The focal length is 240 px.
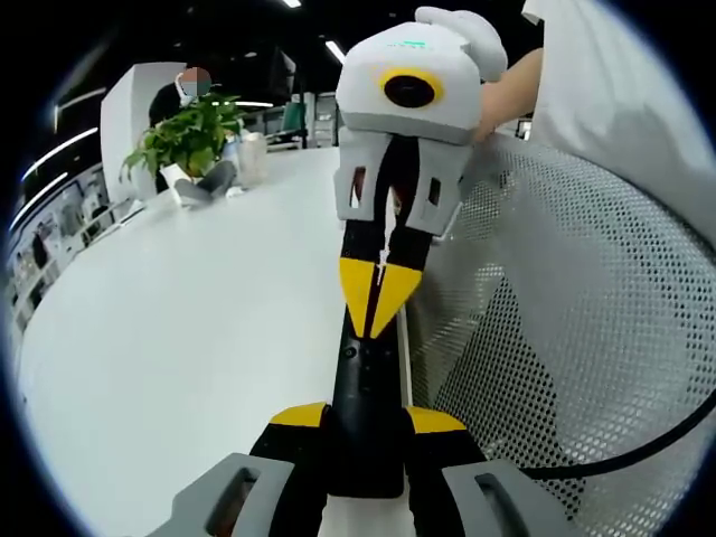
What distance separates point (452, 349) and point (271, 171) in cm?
75.8

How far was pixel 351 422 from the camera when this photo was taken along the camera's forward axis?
0.321 feet

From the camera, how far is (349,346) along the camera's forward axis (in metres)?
0.145

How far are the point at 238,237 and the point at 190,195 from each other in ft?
0.926

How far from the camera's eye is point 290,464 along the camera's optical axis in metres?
0.058

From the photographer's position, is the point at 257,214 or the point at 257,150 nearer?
the point at 257,214

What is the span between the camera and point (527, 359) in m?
0.130

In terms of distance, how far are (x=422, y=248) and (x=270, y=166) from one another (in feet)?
2.925

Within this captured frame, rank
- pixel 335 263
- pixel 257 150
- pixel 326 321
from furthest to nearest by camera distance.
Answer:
1. pixel 257 150
2. pixel 335 263
3. pixel 326 321

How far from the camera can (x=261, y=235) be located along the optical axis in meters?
0.292

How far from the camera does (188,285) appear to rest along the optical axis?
0.206 metres

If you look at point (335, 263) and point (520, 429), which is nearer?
point (520, 429)

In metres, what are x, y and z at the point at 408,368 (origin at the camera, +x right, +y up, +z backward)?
(0.025, -0.051, -0.145)

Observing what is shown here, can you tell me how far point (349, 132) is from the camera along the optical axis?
0.395 feet

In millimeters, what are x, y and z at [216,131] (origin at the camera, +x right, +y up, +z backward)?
(-400, 410, -411)

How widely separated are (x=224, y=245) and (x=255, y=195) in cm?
24.0

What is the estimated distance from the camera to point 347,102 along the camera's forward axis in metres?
0.095
